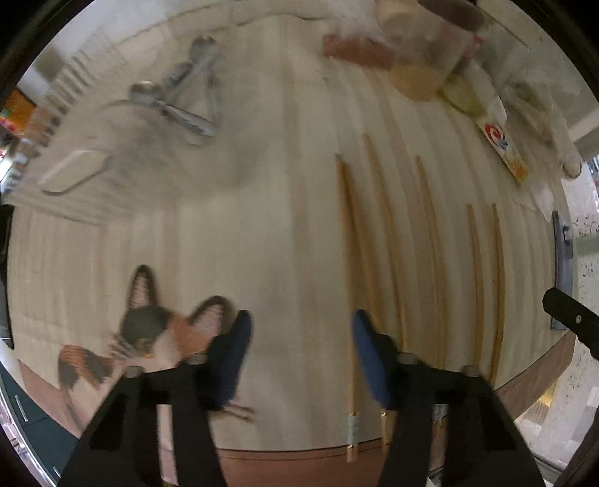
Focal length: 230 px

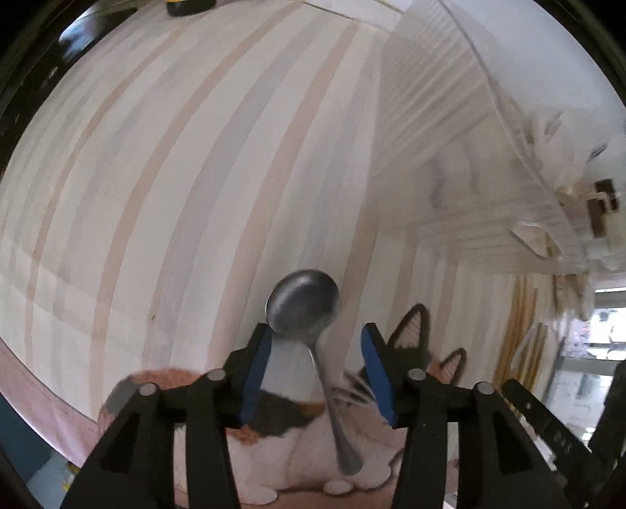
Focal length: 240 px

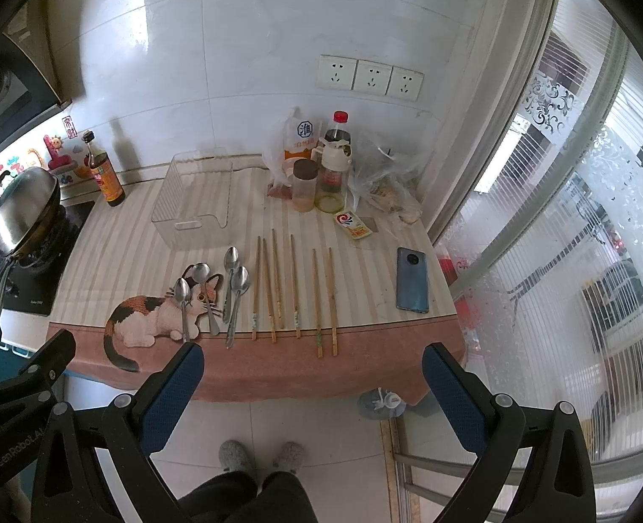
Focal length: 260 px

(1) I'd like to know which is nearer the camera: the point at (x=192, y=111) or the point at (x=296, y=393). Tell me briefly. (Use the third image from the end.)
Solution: The point at (x=296, y=393) sits closer.
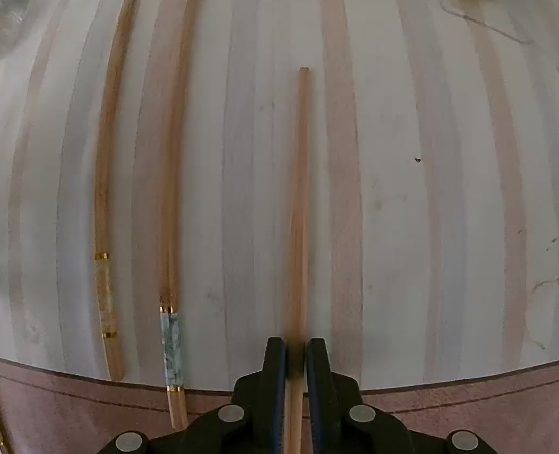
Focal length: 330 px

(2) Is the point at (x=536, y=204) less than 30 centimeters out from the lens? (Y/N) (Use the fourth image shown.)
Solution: Y
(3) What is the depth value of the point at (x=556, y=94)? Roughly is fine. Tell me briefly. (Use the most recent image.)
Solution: 13 centimeters.
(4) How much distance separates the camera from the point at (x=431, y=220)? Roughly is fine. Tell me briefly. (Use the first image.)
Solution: The depth is 15 centimeters.
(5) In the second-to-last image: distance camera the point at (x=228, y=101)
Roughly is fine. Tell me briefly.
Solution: About 51 centimeters from the camera.
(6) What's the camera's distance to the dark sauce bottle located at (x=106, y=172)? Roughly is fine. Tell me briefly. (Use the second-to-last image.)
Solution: 48 centimeters.
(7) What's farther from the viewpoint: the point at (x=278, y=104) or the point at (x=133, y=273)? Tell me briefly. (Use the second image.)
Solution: I think the point at (x=278, y=104).
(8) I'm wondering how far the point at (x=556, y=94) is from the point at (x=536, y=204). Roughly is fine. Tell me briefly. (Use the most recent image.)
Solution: About 8 centimeters, straight-line.
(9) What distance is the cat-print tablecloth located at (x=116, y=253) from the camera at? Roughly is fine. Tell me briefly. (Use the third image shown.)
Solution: It's roughly 48 centimeters from the lens.
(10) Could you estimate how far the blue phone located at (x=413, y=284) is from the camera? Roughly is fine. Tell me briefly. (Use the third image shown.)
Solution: It's 52 centimeters away.
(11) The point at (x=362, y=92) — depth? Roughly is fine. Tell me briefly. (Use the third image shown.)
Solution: The camera is 53 centimeters from the point at (x=362, y=92).
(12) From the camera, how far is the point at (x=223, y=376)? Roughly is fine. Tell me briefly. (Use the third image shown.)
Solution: Estimated at 39 centimeters.
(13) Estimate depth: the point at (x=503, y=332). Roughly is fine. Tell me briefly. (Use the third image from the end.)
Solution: Close to 21 centimeters.
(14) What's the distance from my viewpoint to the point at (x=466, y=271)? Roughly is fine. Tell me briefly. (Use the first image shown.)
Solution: About 14 centimeters from the camera.
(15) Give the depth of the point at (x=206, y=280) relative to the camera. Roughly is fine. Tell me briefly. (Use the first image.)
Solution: Roughly 14 centimeters from the viewpoint.
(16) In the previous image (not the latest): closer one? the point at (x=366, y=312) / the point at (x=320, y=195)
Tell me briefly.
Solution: The nearer one is the point at (x=366, y=312).
